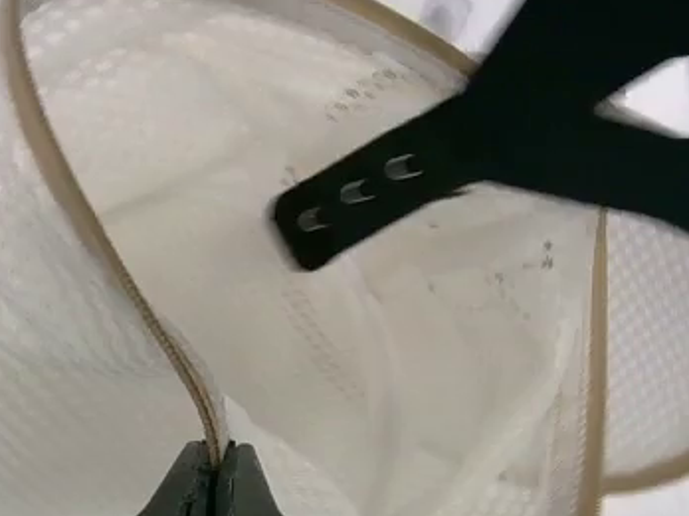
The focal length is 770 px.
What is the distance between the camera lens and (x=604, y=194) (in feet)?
0.461

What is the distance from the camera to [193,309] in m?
0.257

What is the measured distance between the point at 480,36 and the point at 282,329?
0.594ft

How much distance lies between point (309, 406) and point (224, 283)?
5.2cm

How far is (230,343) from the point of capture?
26.2 centimetres

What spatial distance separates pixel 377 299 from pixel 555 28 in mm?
145

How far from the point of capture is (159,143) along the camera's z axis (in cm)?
24.0

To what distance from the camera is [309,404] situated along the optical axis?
26.8cm

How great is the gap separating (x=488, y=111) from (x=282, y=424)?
6.27 inches

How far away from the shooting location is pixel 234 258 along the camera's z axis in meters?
0.260

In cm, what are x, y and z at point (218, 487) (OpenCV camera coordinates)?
(-1.9, 3.5, 11.5)

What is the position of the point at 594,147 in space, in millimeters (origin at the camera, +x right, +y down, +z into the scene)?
(42, -18, 137)

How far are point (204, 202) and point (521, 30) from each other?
14.3 centimetres

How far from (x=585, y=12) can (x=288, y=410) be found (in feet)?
0.575

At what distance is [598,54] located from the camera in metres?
0.131

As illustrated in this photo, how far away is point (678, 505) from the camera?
449mm

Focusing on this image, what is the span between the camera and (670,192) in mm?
140

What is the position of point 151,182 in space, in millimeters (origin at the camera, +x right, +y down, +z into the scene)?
(-61, -24, 243)
